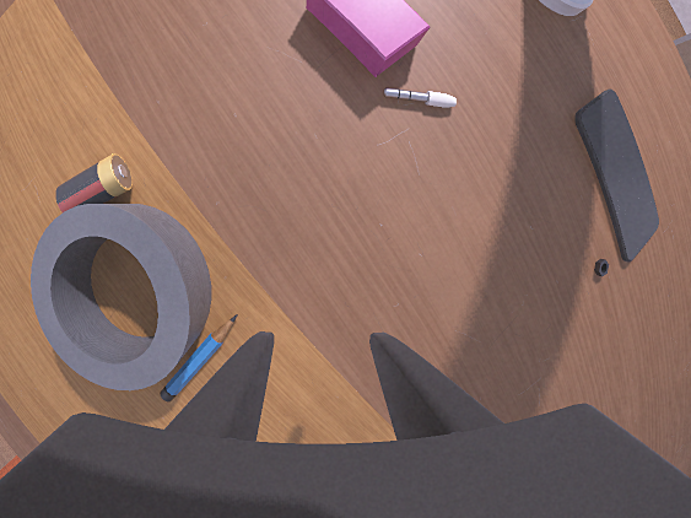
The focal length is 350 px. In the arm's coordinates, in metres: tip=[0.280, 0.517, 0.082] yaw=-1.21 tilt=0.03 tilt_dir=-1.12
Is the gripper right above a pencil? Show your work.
Pencil: at (195, 361)
Where the gripper would land: (314, 292)
Error right in the image ≈ -0.078 m
Error up in the image ≈ -0.049 m
Image right, in the arm's axes = (cos(yaw), sin(yaw)) = (cos(-1.21), sin(-1.21)) = (0.353, -0.936)
Image up, in the arm's axes = (-sin(yaw), cos(yaw)) = (0.936, 0.353)
Move = error right · image right + error up · image up = -0.078 · (0.353, -0.936) + (-0.049) · (0.936, 0.353) = (-0.073, 0.056) m
New position = tip + move = (0.280, 0.517) + (-0.073, 0.056) = (0.207, 0.573) m
Distance to move = √((-0.073)² + 0.056²) = 0.092 m
Lined up (within 0.02 m)? 0.092 ≥ 0.02, so no
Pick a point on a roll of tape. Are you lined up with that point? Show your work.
Roll of tape: at (81, 312)
Where the gripper would land: (314, 292)
Error right in the image ≈ -0.157 m
Error up in the image ≈ -0.018 m
Image right, in the arm's axes = (cos(yaw), sin(yaw)) = (cos(-1.21), sin(-1.21)) = (0.353, -0.936)
Image up, in the arm's axes = (-sin(yaw), cos(yaw)) = (0.936, 0.353)
Move = error right · image right + error up · image up = -0.157 · (0.353, -0.936) + (-0.018) · (0.936, 0.353) = (-0.072, 0.141) m
New position = tip + move = (0.280, 0.517) + (-0.072, 0.141) = (0.208, 0.658) m
Distance to move = √((-0.072)² + 0.141²) = 0.158 m
Lined up (within 0.02 m)? 0.158 ≥ 0.02, so no
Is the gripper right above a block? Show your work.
Block: at (365, 15)
Where the gripper would land: (314, 292)
Error right in the image ≈ 0.028 m
Error up in the image ≈ 0.170 m
Image right, in the arm's axes = (cos(yaw), sin(yaw)) = (cos(-1.21), sin(-1.21)) = (0.353, -0.936)
Image up, in the arm's axes = (-sin(yaw), cos(yaw)) = (0.936, 0.353)
Move = error right · image right + error up · image up = 0.028 · (0.353, -0.936) + 0.170 · (0.936, 0.353) = (0.169, 0.034) m
New position = tip + move = (0.280, 0.517) + (0.169, 0.034) = (0.449, 0.551) m
Distance to move = √(0.169² + 0.034²) = 0.172 m
Lined up (within 0.02 m)? 0.172 ≥ 0.02, so no
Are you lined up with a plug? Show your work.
Plug: at (421, 97)
Where the gripper would land: (314, 292)
Error right in the image ≈ 0.068 m
Error up in the image ≈ 0.126 m
Image right, in the arm's axes = (cos(yaw), sin(yaw)) = (cos(-1.21), sin(-1.21)) = (0.353, -0.936)
Image up, in the arm's axes = (-sin(yaw), cos(yaw)) = (0.936, 0.353)
Move = error right · image right + error up · image up = 0.068 · (0.353, -0.936) + 0.126 · (0.936, 0.353) = (0.142, -0.019) m
New position = tip + move = (0.280, 0.517) + (0.142, -0.019) = (0.422, 0.498) m
Distance to move = √(0.142² + (-0.019)²) = 0.143 m
Lined up (within 0.02 m)? 0.143 ≥ 0.02, so no
